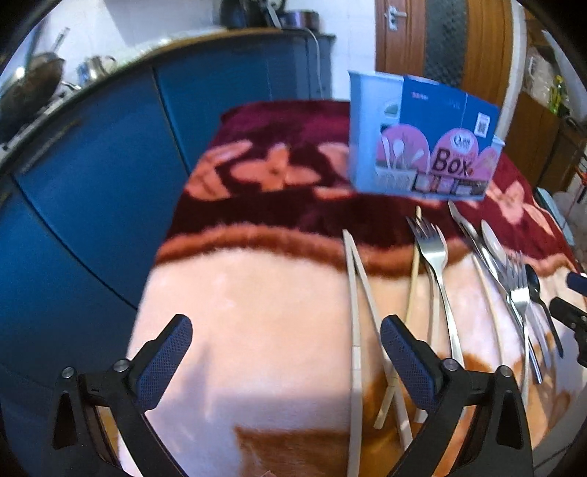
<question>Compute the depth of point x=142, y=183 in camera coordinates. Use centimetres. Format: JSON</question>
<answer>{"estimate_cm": 45.2}</answer>
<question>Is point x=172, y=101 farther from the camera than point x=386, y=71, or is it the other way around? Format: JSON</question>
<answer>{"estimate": "point x=386, y=71"}</answer>
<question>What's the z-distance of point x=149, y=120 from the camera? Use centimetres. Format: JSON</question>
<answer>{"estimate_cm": 39.1}</answer>
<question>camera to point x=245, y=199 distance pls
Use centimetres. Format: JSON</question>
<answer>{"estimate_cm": 21.8}</answer>
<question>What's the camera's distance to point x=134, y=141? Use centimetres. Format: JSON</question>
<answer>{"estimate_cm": 38.1}</answer>
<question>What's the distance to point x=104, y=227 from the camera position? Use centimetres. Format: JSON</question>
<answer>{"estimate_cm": 39.0}</answer>
